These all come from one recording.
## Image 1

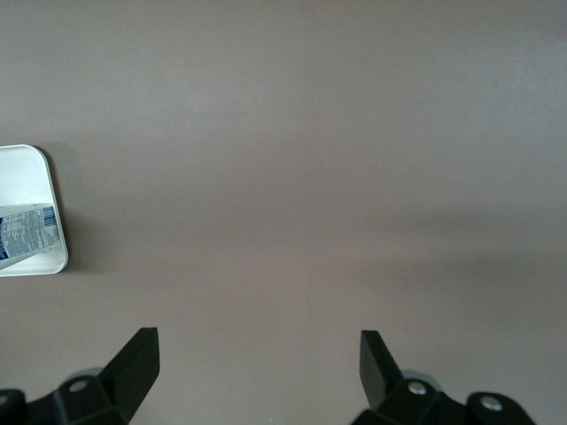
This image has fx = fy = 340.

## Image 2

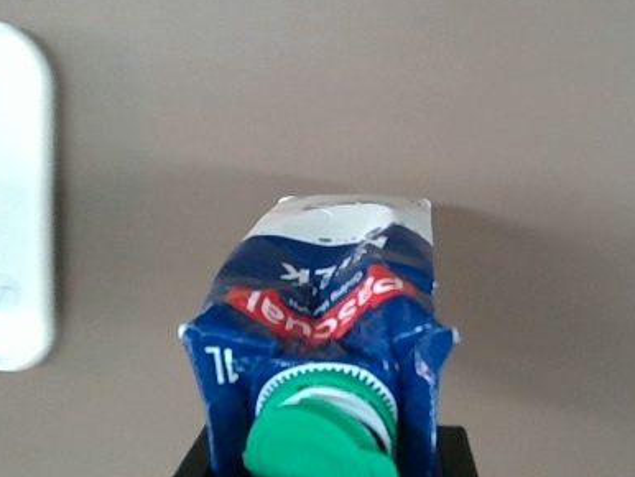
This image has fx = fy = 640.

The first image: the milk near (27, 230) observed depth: 520 millimeters.
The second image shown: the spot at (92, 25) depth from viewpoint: 377 millimeters.
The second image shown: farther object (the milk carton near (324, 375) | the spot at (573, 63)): The spot at (573, 63).
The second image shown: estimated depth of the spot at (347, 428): 118 millimeters.
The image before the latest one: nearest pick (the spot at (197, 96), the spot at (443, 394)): The spot at (443, 394).
